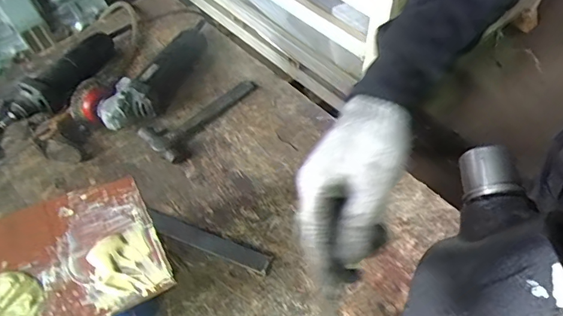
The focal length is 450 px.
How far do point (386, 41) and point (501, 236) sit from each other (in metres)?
0.185

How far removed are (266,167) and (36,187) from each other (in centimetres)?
41.0

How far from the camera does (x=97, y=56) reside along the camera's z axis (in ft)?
3.415

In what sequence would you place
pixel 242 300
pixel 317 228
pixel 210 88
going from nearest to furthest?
pixel 317 228 → pixel 242 300 → pixel 210 88

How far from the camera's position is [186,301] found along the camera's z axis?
0.640m

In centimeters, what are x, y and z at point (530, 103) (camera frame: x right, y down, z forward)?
(87.1, -18.9, 157.5)

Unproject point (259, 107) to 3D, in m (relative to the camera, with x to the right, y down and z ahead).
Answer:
(-0.042, -0.096, 0.858)

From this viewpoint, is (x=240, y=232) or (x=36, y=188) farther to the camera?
(x=36, y=188)

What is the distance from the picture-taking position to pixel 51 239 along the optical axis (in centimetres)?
52.2

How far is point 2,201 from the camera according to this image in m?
0.780

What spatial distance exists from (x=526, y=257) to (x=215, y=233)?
469 millimetres

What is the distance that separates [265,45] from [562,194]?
1.331 meters

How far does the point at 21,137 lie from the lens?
889 millimetres

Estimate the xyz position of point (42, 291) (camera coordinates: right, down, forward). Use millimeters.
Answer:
(-255, 142, 481)

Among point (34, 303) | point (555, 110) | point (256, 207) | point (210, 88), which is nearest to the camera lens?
point (34, 303)

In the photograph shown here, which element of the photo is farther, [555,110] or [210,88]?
[555,110]

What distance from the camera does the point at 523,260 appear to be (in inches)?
13.21

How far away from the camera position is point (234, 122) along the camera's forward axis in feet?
2.747

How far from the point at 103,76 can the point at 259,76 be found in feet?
1.073

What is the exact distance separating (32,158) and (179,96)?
0.293 m

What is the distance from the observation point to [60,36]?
1752 millimetres

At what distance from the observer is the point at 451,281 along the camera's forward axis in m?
0.382

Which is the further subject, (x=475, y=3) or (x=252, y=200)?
(x=252, y=200)
